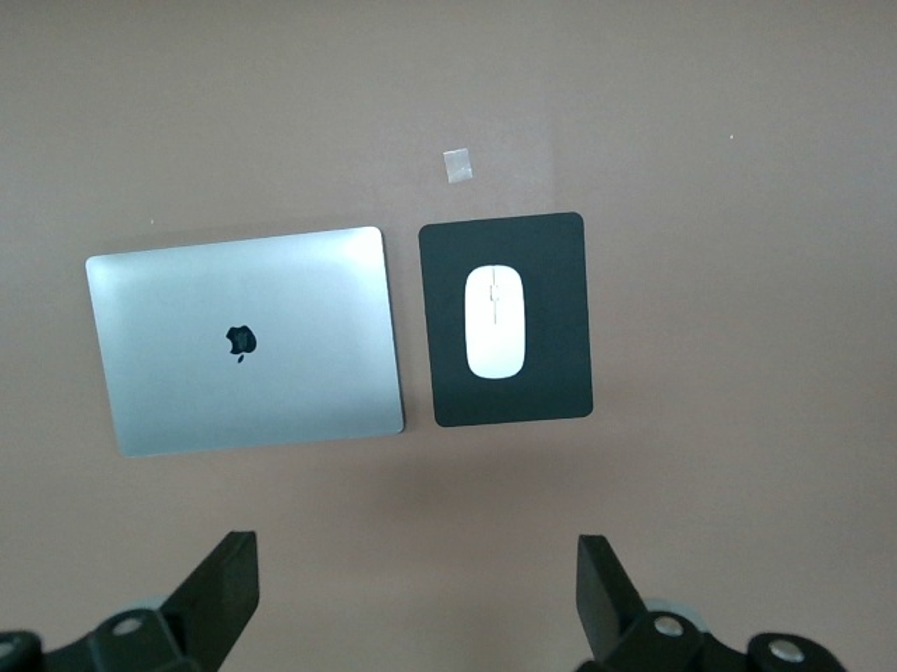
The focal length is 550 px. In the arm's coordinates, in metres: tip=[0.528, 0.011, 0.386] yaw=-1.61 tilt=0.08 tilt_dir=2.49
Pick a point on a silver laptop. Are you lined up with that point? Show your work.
Silver laptop: pixel (257, 342)
Spot straight below the gripper: (460, 344)
Gap right in the picture ~ -0.204 m
Gap up in the picture ~ 0.006 m
Picture right, in the arm's axes = (cos(yaw), sin(yaw)) = (cos(-1.61), sin(-1.61)) = (-0.039, -0.999)
Picture up, in the arm's axes = (-sin(yaw), cos(yaw)) = (0.999, -0.039)
Move = gap right * picture right + gap up * picture up = -0.204 * (-0.039, -0.999) + 0.006 * (0.999, -0.039) = (0.014, 0.204) m
Goal = tip + move = (0.528, 0.011) + (0.014, 0.204) = (0.542, 0.215) m
Distance to move = sqrt(0.014**2 + 0.204**2) = 0.204 m
Lined up (within 0.02 m)? 0.204 >= 0.02, so no
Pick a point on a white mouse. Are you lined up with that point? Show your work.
White mouse: pixel (494, 290)
Spot straight below the gripper: (460, 344)
Gap right in the picture ~ 0.035 m
Gap up in the picture ~ 0.054 m
Picture right, in the arm's axes = (cos(yaw), sin(yaw)) = (cos(-1.61), sin(-1.61)) = (-0.039, -0.999)
Picture up, in the arm's axes = (-sin(yaw), cos(yaw)) = (0.999, -0.039)
Move = gap right * picture right + gap up * picture up = 0.035 * (-0.039, -0.999) + 0.054 * (0.999, -0.039) = (0.053, -0.037) m
Goal = tip + move = (0.528, 0.011) + (0.053, -0.037) = (0.581, -0.026) m
Distance to move = sqrt(0.053**2 + (-0.037)**2) = 0.065 m
Lined up (within 0.02 m)? 0.065 >= 0.02, so no
